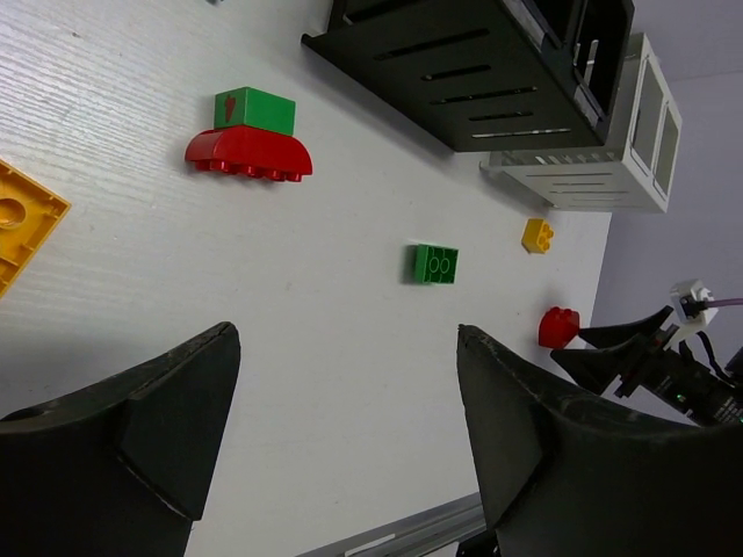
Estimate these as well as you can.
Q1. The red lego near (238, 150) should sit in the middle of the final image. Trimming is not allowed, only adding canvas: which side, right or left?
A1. Left

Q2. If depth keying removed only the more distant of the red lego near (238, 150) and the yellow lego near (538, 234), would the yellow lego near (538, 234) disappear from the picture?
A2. Yes

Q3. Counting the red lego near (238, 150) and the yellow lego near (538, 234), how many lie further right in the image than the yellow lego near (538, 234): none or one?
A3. None

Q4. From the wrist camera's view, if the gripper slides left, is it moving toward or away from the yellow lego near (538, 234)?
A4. Away from

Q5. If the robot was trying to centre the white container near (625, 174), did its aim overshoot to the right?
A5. No

